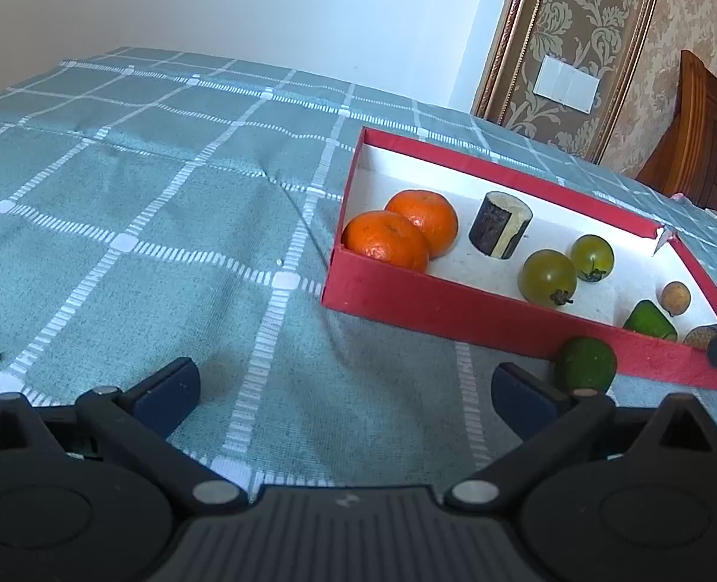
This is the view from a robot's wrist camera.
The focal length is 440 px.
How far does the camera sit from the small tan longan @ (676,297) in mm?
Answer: 281
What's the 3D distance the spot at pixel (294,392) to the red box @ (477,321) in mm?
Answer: 89
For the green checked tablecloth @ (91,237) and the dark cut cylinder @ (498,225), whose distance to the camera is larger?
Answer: dark cut cylinder
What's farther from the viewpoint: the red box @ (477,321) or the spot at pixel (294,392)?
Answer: red box @ (477,321)
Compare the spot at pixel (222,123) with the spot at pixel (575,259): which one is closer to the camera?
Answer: spot at pixel (575,259)
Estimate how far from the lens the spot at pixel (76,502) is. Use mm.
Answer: 51
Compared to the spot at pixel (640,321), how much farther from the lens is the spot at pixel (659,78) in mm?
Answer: 660
